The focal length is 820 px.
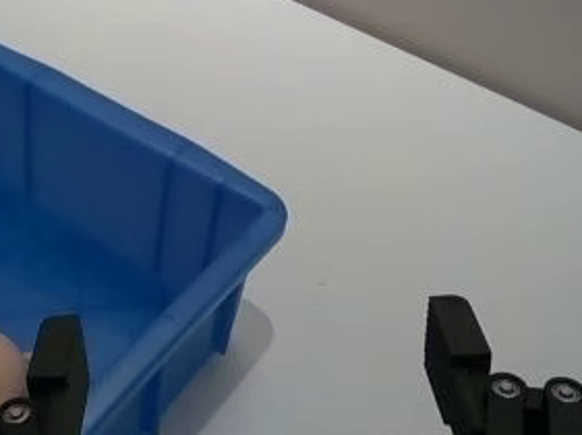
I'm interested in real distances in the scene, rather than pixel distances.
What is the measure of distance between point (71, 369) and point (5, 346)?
13.7 centimetres

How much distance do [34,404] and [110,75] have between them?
337 mm

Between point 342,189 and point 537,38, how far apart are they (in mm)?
178

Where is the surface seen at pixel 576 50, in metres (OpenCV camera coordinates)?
(0.175, -0.103, 0.503)

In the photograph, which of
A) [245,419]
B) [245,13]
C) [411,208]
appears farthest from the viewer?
[245,13]

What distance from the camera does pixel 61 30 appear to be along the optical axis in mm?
487

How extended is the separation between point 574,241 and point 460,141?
8.7 cm

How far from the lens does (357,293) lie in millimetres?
383

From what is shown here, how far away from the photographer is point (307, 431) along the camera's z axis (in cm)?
32.6

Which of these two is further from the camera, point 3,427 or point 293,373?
point 293,373

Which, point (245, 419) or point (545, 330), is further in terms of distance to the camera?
point (545, 330)

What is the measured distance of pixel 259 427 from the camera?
12.66 inches

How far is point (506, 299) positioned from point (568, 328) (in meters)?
0.030

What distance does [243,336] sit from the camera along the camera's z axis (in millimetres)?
351

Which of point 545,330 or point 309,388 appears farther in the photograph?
point 545,330

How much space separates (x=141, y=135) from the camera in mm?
320

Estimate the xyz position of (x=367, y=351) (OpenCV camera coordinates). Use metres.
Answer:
(0.032, 0.056, 0.360)

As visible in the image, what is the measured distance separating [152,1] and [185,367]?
30.4 centimetres

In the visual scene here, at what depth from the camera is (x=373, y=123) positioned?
0.483m

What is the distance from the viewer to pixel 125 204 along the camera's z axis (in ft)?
1.125

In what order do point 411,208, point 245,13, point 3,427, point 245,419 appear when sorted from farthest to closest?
point 245,13 → point 411,208 → point 245,419 → point 3,427

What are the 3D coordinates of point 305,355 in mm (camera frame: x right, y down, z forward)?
(5, 57, 351)

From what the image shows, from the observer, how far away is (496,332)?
0.384 metres
